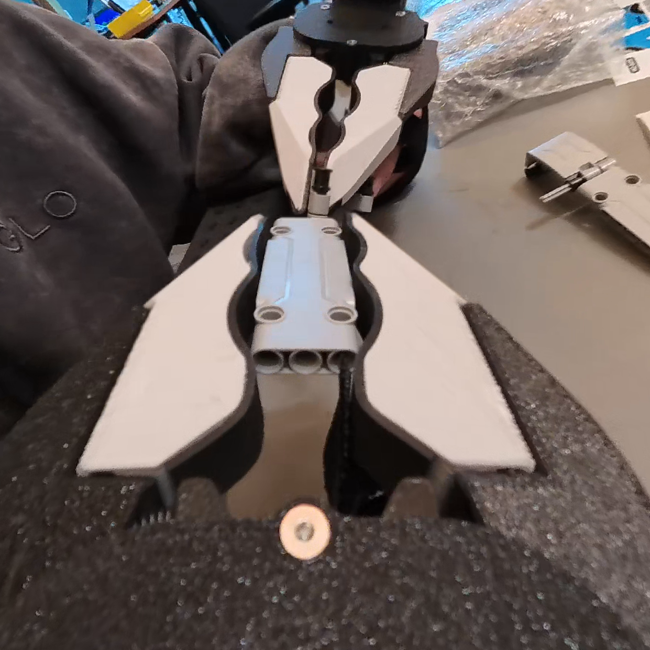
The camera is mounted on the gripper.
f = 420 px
Query: How much more distant from the viewpoint is the spot at (12, 231) than the spot at (374, 243)? (in cm)
Result: The spot at (12, 231) sits deeper in the scene than the spot at (374, 243), by 16.8 cm.
Query: Let me know the depth of the spot at (162, 282). (in cm)
Result: The spot at (162, 282) lies at roughly 37.6 cm from the camera.
Query: How much farther into the scene does the spot at (44, 379) lie than the spot at (254, 389)? (in cm)
Result: Along the viewing axis, the spot at (44, 379) lies beyond the spot at (254, 389) by 22.0 cm.
Query: Of the spot at (579, 164) and the spot at (157, 243), which has the smaller depth?
Result: Of the spot at (579, 164) and the spot at (157, 243), the shallower in depth is the spot at (579, 164).
